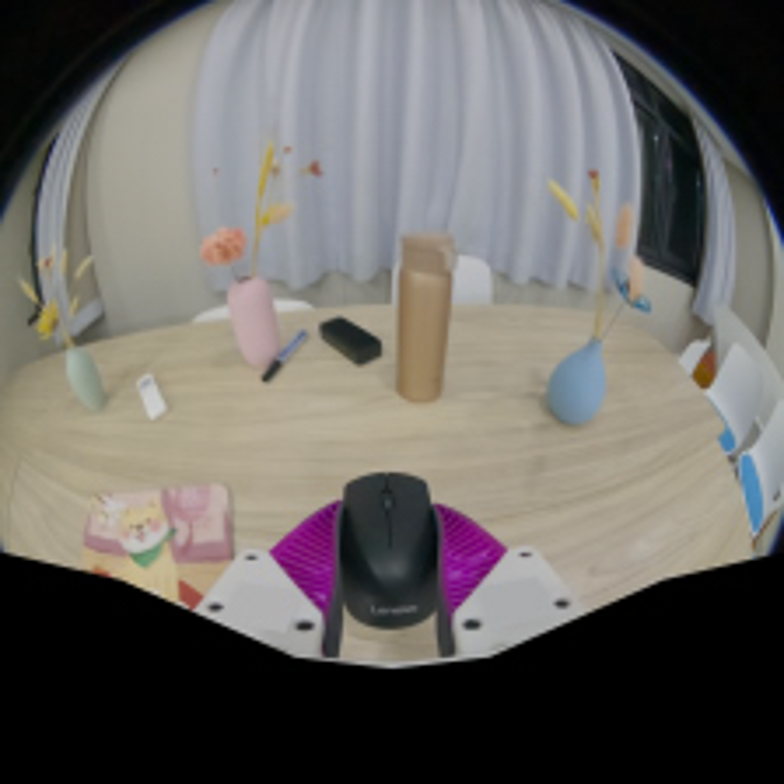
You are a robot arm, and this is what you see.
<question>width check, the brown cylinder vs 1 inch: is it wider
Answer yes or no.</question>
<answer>Yes</answer>
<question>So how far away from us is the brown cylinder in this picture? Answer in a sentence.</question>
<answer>In camera coordinates, the brown cylinder has a depth of 11.7 inches.</answer>
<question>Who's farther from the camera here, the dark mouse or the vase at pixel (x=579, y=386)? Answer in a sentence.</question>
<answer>Given the dark mouse and the vase at pixel (x=579, y=386), the farther one from the lens is the vase.</answer>
